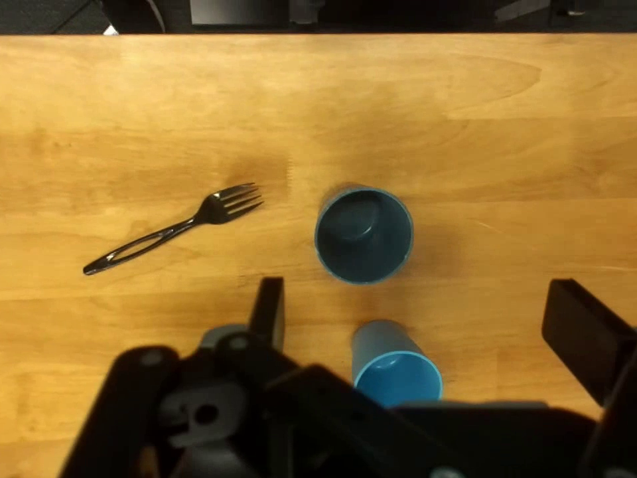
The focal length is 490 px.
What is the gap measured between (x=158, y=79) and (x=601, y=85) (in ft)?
1.277

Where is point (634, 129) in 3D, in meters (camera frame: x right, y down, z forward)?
(0.293, -0.101, 0.451)

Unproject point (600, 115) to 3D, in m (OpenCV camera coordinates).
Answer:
(0.258, -0.113, 0.445)

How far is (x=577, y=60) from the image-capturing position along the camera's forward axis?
430mm

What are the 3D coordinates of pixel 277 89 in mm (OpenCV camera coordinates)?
(-35, -128, 418)

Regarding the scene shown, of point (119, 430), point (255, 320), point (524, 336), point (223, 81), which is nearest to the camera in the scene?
point (119, 430)

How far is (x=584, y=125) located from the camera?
446mm

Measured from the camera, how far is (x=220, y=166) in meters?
0.432

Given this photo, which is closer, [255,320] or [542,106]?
[255,320]

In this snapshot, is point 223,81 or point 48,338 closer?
point 223,81

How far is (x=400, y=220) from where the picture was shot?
391 mm

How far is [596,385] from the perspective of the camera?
0.427ft

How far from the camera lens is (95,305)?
18.04 inches

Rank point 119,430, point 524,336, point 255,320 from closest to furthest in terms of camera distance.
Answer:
point 119,430 → point 255,320 → point 524,336

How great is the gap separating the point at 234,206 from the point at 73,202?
14.0cm

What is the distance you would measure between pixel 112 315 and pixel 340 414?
1.409 feet

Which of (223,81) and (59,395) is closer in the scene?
(223,81)

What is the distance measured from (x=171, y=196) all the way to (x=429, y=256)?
24.7cm

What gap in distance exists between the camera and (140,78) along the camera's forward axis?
0.407m

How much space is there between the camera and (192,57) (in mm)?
406

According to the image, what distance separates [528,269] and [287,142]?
0.267 metres

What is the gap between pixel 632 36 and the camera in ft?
1.404
